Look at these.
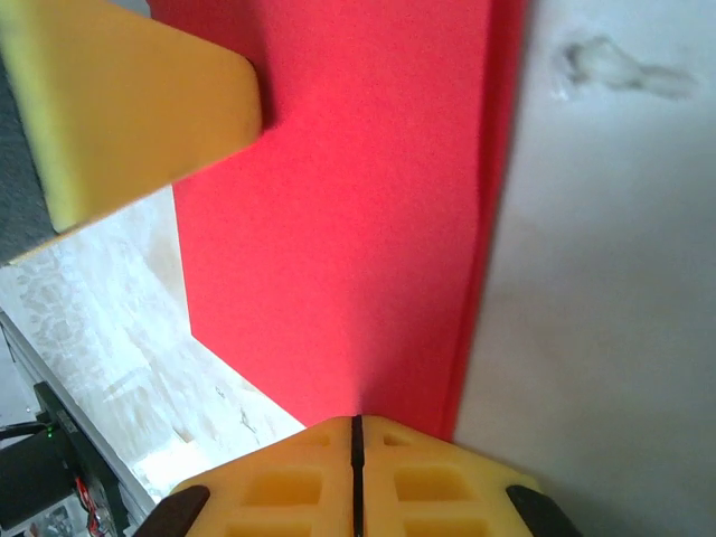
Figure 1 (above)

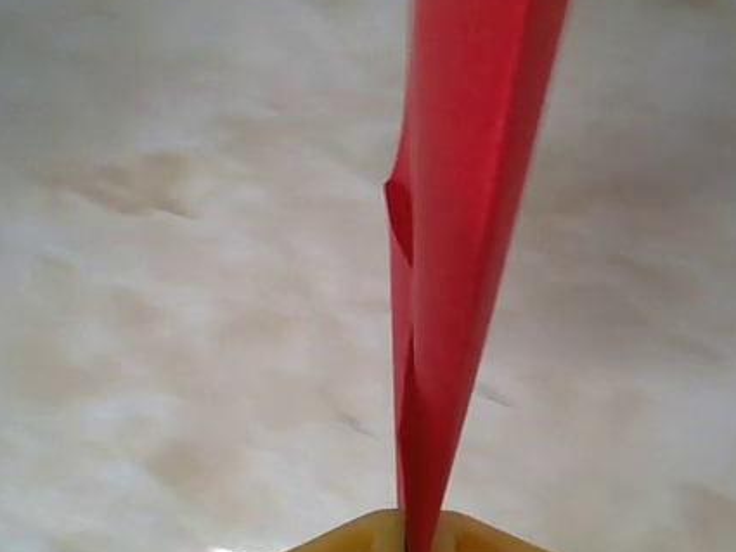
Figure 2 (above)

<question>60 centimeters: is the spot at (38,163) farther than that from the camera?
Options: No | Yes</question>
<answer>No</answer>
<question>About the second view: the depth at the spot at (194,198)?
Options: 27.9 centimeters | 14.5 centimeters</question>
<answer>27.9 centimeters</answer>
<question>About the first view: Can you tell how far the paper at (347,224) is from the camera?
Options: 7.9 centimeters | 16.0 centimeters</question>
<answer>7.9 centimeters</answer>
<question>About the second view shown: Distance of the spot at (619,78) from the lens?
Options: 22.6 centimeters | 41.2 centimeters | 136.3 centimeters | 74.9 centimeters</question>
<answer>22.6 centimeters</answer>
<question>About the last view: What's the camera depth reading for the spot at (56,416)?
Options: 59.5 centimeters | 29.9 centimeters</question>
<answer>29.9 centimeters</answer>
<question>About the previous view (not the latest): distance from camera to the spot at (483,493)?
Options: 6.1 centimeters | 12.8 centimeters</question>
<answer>6.1 centimeters</answer>
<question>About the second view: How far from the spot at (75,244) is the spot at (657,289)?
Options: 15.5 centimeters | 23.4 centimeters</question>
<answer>23.4 centimeters</answer>
